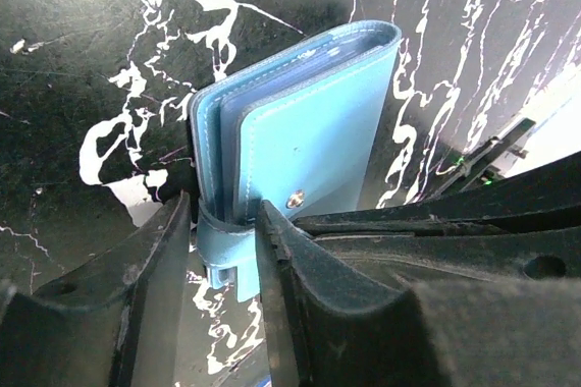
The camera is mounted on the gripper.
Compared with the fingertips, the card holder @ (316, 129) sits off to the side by 0.032 m to the right.
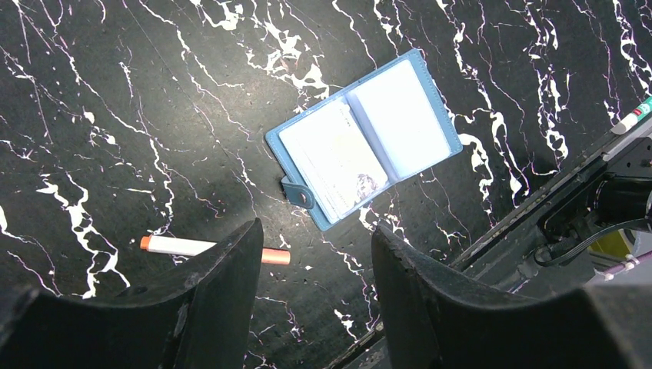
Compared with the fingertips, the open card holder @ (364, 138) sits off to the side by 0.044 m to the right.
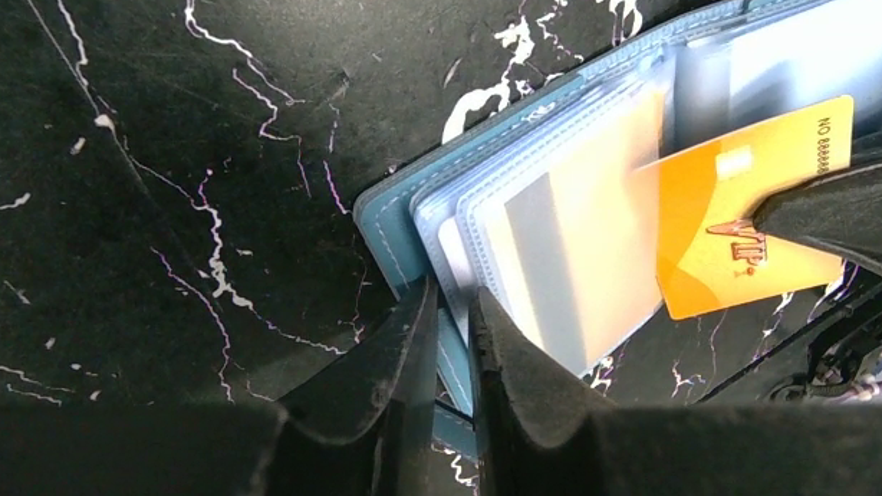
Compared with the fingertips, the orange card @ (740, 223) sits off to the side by 0.081 m to the right.
